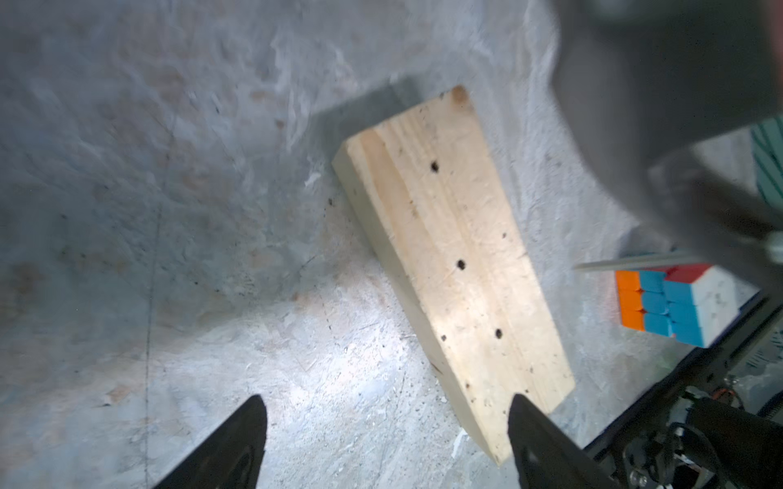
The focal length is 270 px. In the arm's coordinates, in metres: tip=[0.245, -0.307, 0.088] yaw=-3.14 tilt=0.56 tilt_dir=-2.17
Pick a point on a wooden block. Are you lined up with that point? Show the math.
Wooden block: pixel (414, 168)
Where the gripper would land: (342, 333)
Gap right in the image ≈ 0.030 m
Gap up in the image ≈ 0.089 m
Image right, in the arm's axes = (cos(yaw), sin(yaw)) = (cos(-3.14), sin(-3.14)) = (-1.000, -0.002)
Image up, in the arm's axes = (-sin(yaw), cos(yaw)) = (0.002, -1.000)
Move = gap right × image right + gap up × image up = 0.030 × (-1.000, -0.002) + 0.089 × (0.002, -1.000) = (-0.030, -0.089) m
New position = tip + move = (0.245, -0.307) + (-0.030, -0.089) = (0.215, -0.396) m
Length of the move = √((-0.030)² + (-0.089)²) = 0.094 m
Lined up (within 0.02 m)? 0.094 ≥ 0.02, so no
